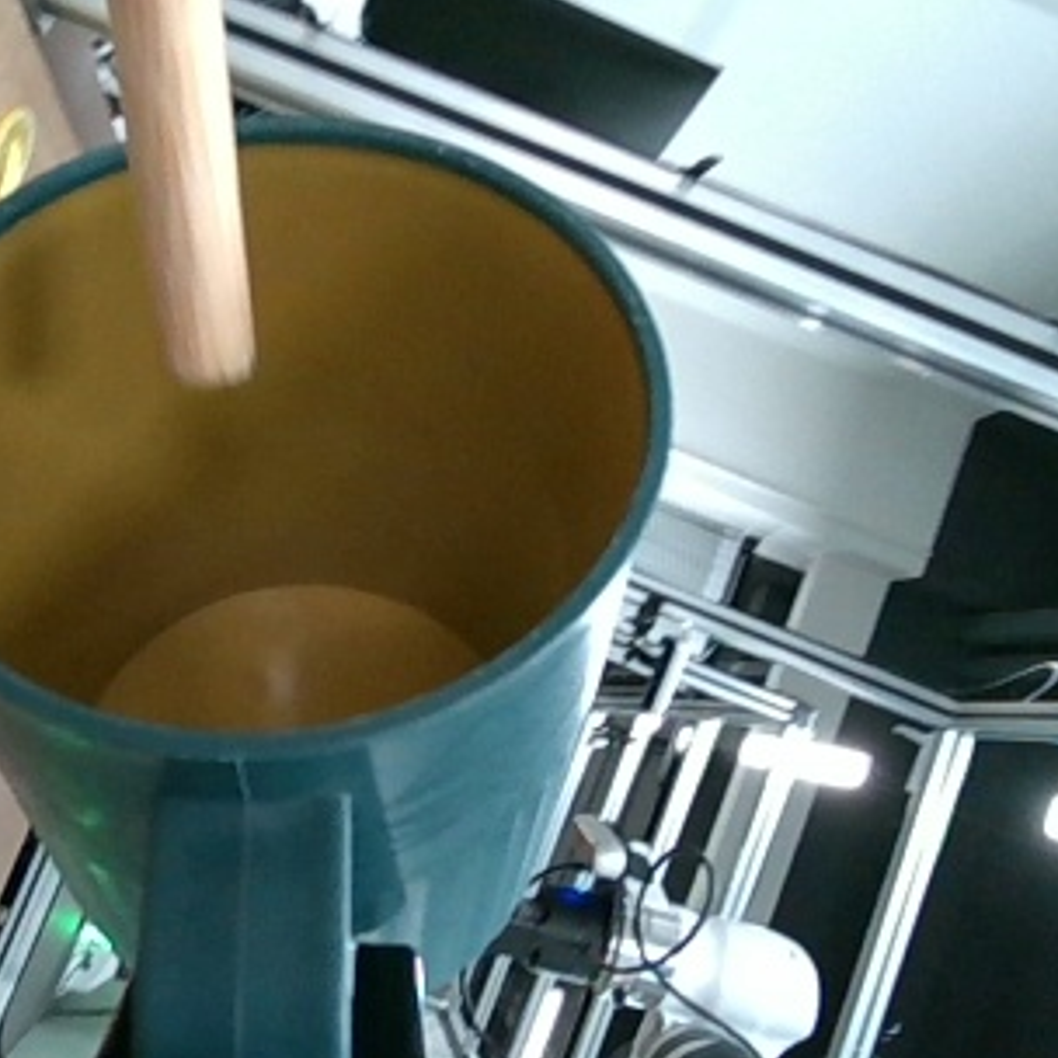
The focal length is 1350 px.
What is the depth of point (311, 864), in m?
0.116
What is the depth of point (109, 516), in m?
0.184
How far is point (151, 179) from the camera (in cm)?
13.3
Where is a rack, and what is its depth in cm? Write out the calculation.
Location: (454, 102)
Edge pixels: (830, 328), (862, 247)
Span in the image = √((862 − 830)² + (328 − 247)²) = 87 px
True span ≈ 4.7 cm
Depth = focal length × true span ÷ span in the image = 1350 × 4.7 ÷ 87 = 72.9 cm
